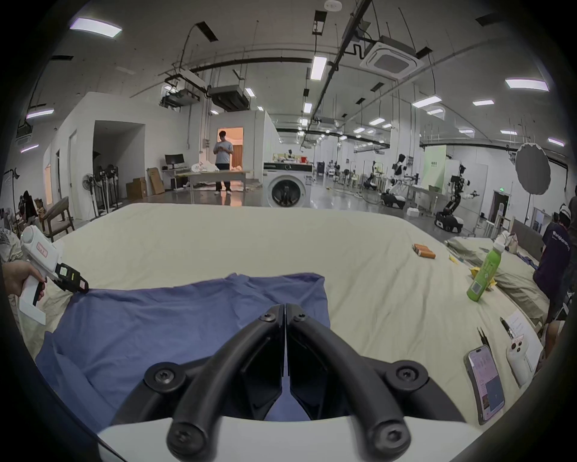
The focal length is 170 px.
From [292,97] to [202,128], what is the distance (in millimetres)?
4774

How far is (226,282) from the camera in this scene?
1.016ft

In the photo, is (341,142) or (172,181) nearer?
(172,181)

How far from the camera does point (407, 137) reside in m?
5.061

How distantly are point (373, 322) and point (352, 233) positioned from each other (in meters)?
0.448

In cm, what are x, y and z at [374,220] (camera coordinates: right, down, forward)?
(47.5, -5.9, 86.6)

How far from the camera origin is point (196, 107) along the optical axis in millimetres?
4830

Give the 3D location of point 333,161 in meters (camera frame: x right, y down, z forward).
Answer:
(2.051, -3.182, 7.263)

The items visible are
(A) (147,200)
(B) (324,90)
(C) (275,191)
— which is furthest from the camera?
(B) (324,90)

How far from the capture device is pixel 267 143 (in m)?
6.705

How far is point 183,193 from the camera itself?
457.5 cm

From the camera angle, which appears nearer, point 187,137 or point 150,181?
point 150,181

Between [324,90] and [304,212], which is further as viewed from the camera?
[324,90]

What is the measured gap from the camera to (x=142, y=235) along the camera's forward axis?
51.8cm

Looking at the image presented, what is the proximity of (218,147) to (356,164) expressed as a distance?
237.45 inches

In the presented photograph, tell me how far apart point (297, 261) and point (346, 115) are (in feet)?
31.137

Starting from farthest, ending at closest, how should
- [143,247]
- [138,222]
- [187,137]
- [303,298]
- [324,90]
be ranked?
[187,137] → [324,90] → [138,222] → [143,247] → [303,298]

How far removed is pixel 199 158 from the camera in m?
5.608

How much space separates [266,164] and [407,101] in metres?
7.249

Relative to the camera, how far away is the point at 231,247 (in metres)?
0.502

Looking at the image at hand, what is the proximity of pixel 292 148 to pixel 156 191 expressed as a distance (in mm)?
5898

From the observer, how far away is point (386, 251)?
1.708 ft

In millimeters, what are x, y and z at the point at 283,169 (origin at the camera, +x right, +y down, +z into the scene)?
(-61, -716, 1906)
